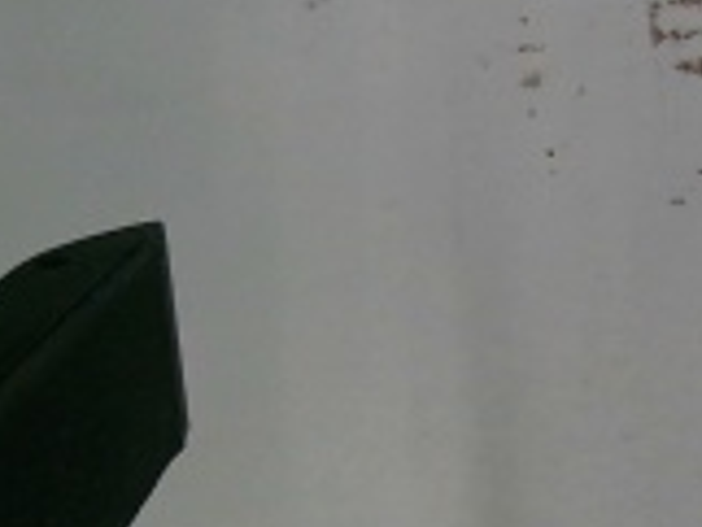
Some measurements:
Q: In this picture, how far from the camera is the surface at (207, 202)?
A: Roughly 28.3 cm.
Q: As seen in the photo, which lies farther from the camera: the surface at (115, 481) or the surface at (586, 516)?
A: The farther one is the surface at (586, 516).
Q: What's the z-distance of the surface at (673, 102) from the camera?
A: About 27.8 cm from the camera.
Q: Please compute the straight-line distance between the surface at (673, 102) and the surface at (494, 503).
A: approx 13.1 cm
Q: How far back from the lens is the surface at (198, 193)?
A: Estimated at 28.3 cm.
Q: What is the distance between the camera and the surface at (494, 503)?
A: The depth is 27.1 cm.
